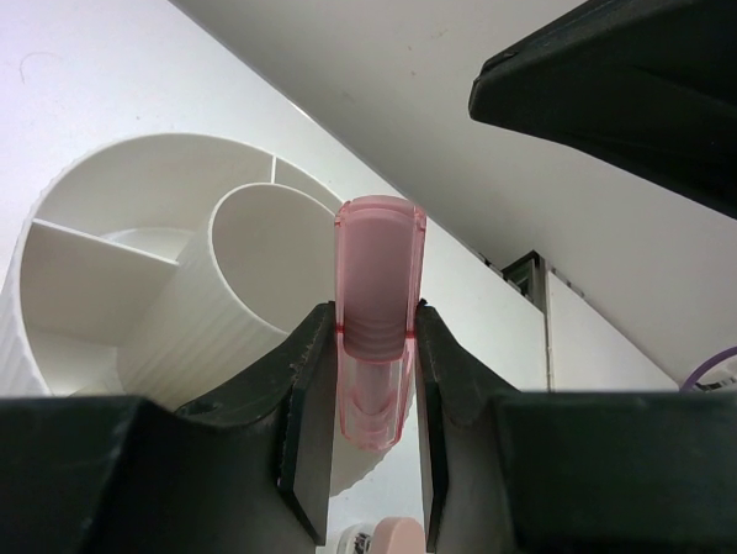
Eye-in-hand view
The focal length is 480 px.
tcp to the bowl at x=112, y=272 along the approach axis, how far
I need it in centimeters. 1.1cm ahead.
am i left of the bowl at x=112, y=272 No.
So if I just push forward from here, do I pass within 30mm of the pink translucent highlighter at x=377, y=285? Yes.
